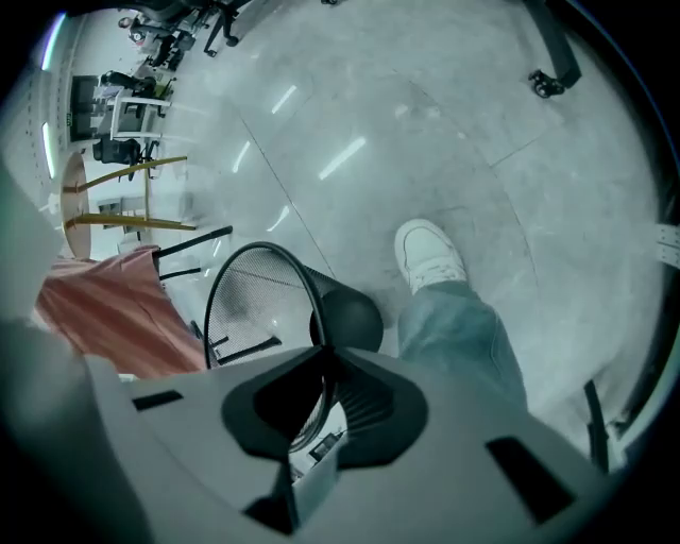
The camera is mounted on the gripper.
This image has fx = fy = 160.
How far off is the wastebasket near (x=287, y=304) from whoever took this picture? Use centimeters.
About 51.9 cm.

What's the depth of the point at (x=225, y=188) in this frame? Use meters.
The point at (x=225, y=188) sits about 0.531 m away.

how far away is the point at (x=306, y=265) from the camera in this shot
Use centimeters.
The camera is 43.3 cm from the point at (x=306, y=265).

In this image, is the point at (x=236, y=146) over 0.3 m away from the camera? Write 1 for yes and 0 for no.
1

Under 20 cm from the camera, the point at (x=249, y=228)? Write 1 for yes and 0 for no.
0

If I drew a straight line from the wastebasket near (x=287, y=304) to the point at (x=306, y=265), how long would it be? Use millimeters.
Best guess: 173 mm.

